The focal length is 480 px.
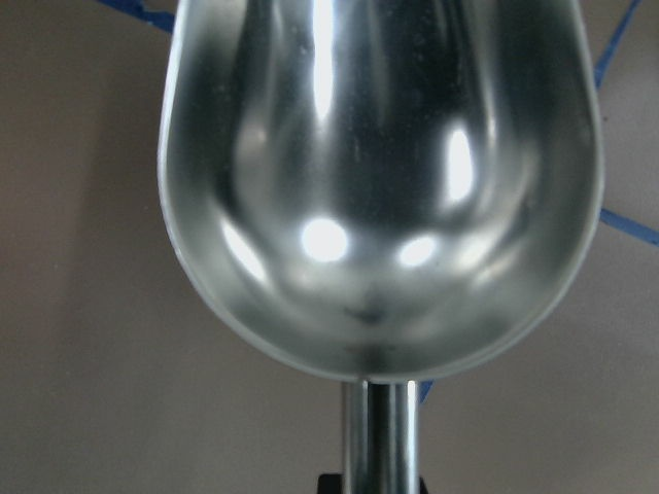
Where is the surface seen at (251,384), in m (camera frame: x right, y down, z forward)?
(-0.057, 0.101, 0.346)

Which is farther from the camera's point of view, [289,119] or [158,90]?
[158,90]

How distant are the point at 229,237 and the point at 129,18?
0.622ft

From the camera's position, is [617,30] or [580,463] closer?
[617,30]

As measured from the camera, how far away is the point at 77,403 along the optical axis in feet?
1.093

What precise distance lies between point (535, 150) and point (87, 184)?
0.252 meters

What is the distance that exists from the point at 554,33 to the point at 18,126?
27.5 centimetres

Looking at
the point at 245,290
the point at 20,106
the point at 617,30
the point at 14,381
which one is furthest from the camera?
the point at 14,381

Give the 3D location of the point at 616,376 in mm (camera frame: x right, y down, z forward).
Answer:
(233, 107, 388)

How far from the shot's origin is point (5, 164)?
27.5cm

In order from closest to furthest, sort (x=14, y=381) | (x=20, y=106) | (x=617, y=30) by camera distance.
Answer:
(x=20, y=106)
(x=617, y=30)
(x=14, y=381)

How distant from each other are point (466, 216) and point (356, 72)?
5.5 centimetres

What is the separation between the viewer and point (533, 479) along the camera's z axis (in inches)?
16.33

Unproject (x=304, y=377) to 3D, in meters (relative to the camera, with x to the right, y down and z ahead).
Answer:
(-0.019, 0.097, 0.349)

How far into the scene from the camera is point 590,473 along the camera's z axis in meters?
0.422

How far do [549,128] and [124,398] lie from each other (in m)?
0.321

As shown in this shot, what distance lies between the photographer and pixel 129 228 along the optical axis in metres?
0.297

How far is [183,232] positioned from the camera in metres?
0.135

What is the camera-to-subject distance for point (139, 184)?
0.289 meters

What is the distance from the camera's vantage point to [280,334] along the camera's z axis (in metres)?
0.127

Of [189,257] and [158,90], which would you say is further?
[158,90]

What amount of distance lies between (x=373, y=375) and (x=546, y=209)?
70 mm

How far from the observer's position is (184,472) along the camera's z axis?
0.364 meters
